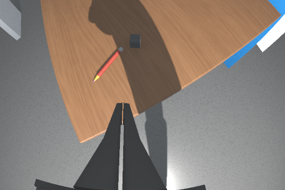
How far are the pincers' tips from the block at (135, 40)? Answer in metres. Roughly is fine. Tell me briefly. Distance is 0.24 meters.
Am I, at my fingertips, closer than 0.4 meters to the marker at (108, 63)? Yes
